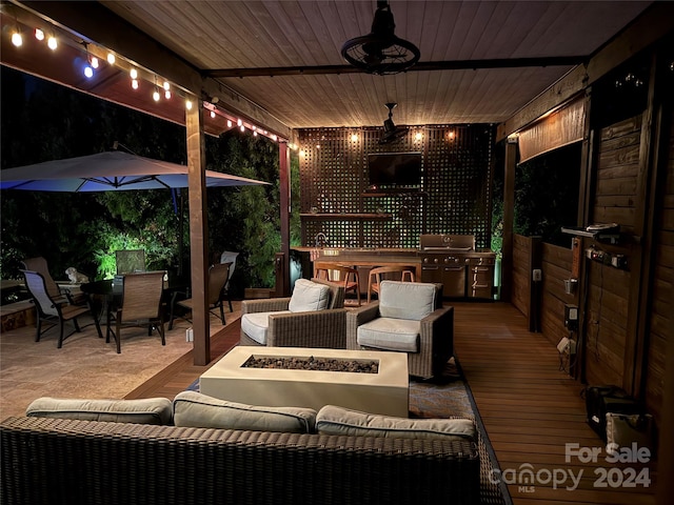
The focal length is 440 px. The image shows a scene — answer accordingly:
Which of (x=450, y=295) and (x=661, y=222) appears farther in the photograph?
(x=450, y=295)

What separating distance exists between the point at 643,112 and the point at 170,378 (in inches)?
164

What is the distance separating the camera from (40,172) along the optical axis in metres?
4.77

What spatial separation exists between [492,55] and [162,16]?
2555 mm

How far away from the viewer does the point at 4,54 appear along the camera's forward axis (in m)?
2.83

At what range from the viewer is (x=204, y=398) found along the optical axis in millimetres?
1782

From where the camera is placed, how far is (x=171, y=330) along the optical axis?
5.56 metres

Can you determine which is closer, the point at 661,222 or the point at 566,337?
the point at 661,222

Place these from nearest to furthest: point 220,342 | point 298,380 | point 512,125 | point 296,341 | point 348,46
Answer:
point 348,46 → point 298,380 → point 296,341 → point 220,342 → point 512,125

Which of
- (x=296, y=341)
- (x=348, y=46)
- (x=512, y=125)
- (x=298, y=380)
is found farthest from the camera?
(x=512, y=125)

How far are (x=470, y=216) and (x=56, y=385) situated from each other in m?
6.33

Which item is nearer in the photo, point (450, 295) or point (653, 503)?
point (653, 503)

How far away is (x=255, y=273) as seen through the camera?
8203 mm

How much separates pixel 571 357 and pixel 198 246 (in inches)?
140

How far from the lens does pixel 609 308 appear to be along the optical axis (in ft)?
11.0

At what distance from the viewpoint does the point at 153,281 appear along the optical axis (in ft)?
15.7

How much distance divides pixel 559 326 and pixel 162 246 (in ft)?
20.5

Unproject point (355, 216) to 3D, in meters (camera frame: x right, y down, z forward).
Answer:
(0.33, -0.65, 7.87)

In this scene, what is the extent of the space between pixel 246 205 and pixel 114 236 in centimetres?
225

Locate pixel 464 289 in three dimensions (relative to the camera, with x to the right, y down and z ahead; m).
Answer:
(2.04, 0.60, 7.03)

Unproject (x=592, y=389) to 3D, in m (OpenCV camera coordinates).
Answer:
(1.74, 0.93, 3.00)

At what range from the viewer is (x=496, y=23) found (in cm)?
298

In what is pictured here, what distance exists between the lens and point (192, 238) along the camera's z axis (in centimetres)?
420
